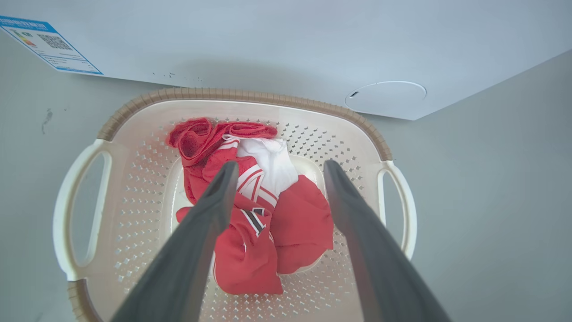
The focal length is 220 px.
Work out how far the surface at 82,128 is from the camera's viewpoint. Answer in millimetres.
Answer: 321 millimetres
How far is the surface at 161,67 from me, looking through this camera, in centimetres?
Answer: 29.3 centimetres
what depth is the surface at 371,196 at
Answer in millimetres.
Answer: 264 millimetres
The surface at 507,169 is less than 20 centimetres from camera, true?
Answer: nope
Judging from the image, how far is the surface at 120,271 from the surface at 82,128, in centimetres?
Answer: 23.6 centimetres
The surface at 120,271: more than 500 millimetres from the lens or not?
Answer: nope
